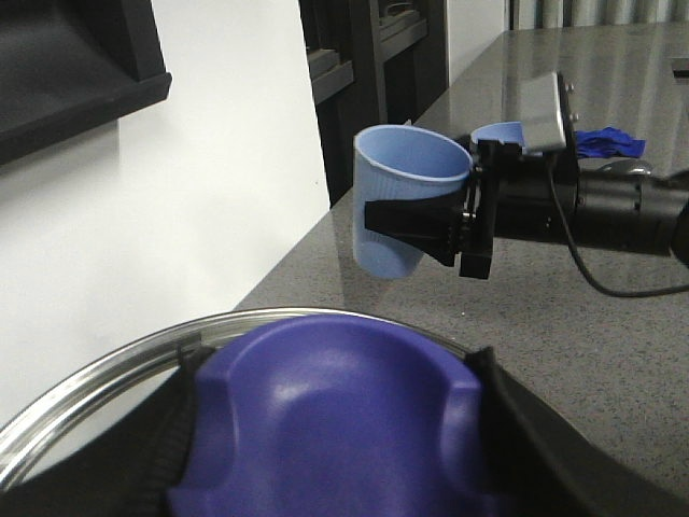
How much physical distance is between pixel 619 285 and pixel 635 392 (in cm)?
17.8

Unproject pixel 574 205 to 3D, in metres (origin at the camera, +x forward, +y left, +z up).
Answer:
(0.342, -0.147, 0.019)

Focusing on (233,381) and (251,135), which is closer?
(233,381)

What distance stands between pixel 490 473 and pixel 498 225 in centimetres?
28.8

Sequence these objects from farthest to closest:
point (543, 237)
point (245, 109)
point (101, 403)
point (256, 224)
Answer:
point (256, 224) > point (245, 109) > point (543, 237) > point (101, 403)

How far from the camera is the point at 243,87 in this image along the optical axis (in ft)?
2.229

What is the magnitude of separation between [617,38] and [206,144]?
172.0cm

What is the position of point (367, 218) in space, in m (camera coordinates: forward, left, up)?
(0.371, -0.016, 0.012)

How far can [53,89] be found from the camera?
1.292 ft

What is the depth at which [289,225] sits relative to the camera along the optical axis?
81.3cm

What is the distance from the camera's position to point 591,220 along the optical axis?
34.3 cm

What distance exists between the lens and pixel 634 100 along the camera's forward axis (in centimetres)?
121.8

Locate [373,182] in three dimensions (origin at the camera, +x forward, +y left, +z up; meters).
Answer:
(0.368, -0.019, 0.036)

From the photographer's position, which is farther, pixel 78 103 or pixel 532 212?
pixel 78 103

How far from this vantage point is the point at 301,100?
809 millimetres

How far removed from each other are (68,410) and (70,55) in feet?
1.085

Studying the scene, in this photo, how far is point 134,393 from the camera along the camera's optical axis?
0.197 metres

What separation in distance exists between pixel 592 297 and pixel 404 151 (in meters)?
0.357

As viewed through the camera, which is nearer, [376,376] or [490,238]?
[376,376]

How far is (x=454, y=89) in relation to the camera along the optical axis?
1515mm

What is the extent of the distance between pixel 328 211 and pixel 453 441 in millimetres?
836

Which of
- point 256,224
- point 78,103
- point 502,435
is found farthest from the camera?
point 256,224

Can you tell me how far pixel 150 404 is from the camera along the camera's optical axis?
8.2cm
